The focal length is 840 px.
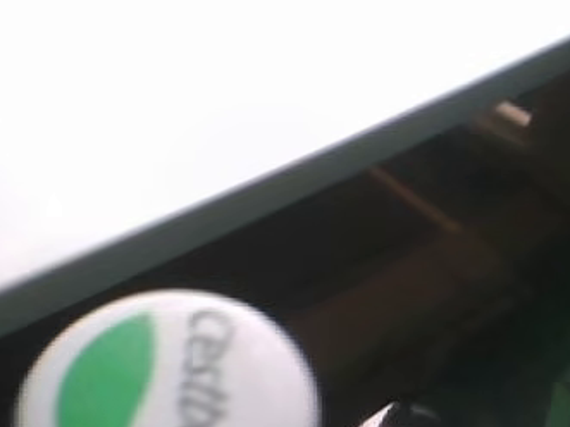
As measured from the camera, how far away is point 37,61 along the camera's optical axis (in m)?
0.311

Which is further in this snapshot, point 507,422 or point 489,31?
point 507,422

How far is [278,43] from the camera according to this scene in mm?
317

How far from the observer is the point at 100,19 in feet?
1.103

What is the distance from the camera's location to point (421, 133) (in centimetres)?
28.9

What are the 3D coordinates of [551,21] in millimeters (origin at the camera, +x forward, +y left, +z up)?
(323, -99, 72)

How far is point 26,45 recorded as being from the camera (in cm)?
32.1

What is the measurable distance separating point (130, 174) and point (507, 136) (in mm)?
190

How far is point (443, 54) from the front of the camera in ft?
1.008

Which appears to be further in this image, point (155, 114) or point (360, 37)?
point (360, 37)

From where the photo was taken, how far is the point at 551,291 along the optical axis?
0.408m

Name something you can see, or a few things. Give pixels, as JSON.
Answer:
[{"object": "water bottle", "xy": [164, 426]}]

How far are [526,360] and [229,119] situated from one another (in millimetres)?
230

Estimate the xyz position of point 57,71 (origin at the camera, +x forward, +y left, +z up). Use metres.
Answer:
(0.305, 0.083, 0.052)

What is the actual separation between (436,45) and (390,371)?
0.440 ft

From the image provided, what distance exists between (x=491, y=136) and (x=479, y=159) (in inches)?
0.44

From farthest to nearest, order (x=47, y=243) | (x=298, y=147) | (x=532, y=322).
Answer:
(x=532, y=322) → (x=298, y=147) → (x=47, y=243)

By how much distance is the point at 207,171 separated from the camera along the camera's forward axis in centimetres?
25.5
